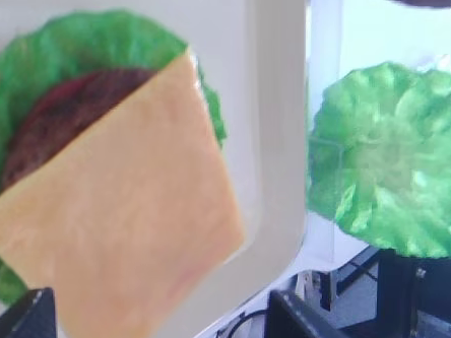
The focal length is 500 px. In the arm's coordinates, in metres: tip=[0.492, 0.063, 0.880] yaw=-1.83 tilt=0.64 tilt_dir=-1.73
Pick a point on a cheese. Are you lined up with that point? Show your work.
Cheese: at (122, 212)
Where the gripper would land if lowered vertically: (70, 247)
Error right in the image ≈ 0.020 m
Error up in the image ≈ 0.007 m
Image right, in the arm's axes = (cos(yaw), sin(yaw)) = (cos(-1.83), sin(-1.83)) = (-0.256, -0.967)
Image up, in the arm's axes = (-sin(yaw), cos(yaw)) = (0.967, -0.256)
Move = error right × image right + error up × image up = 0.020 × (-0.256, -0.967) + 0.007 × (0.967, -0.256) = (0.002, -0.021) m
Goal = tip + move = (0.492, 0.063) + (0.002, -0.021) = (0.494, 0.042) m
Length of the move = √(0.002² + (-0.021)²) = 0.021 m
Lined up (within 0.02 m)? 0.021 ≥ 0.02, so no
